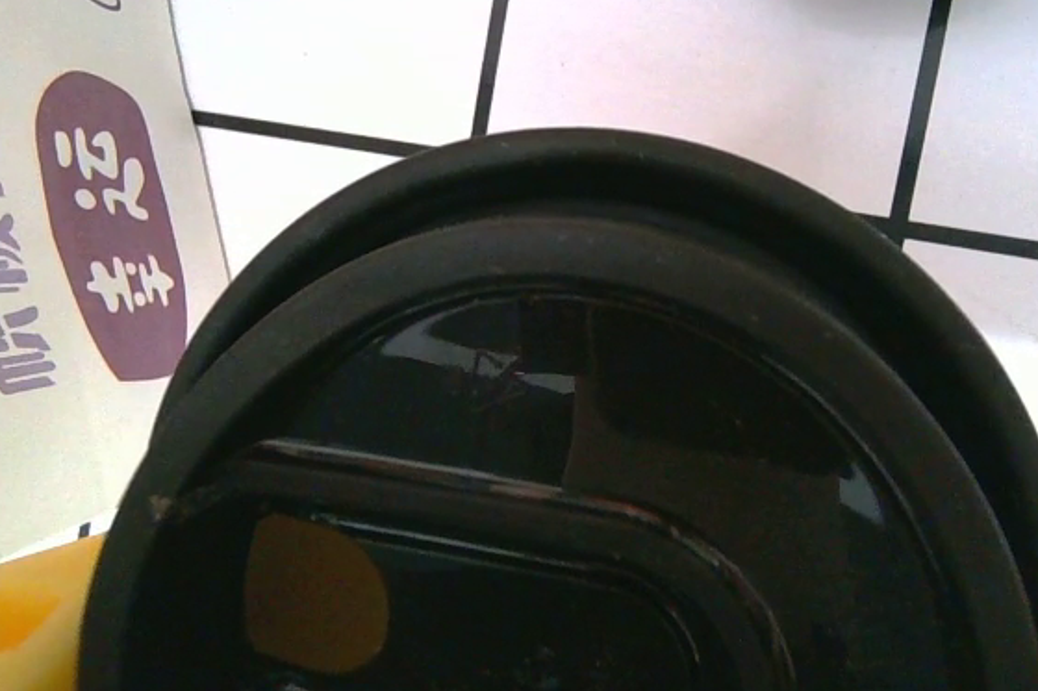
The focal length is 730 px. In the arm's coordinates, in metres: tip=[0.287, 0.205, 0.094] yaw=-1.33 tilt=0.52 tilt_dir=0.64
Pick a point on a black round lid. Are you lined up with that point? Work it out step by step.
Black round lid: pixel (566, 475)
Going straight down, the gripper lands at: (562, 546)
Error right in the image: about 0.009 m
Error up in the image: about 0.018 m
Image right, in the arm's axes = (cos(yaw), sin(yaw)) = (cos(-1.33), sin(-1.33)) = (0.238, -0.971)
Image up, in the arm's axes = (-sin(yaw), cos(yaw)) = (0.971, 0.238)
Move = error right * image right + error up * image up = 0.009 * (0.238, -0.971) + 0.018 * (0.971, 0.238) = (0.020, -0.004) m
Target = tip + move = (0.287, 0.205) + (0.020, -0.004) = (0.307, 0.201) m
Distance to move = sqrt(0.020^2 + (-0.004)^2) = 0.02040 m
Lined up (within 0.02 m)? 0.02040 >= 0.02, so no
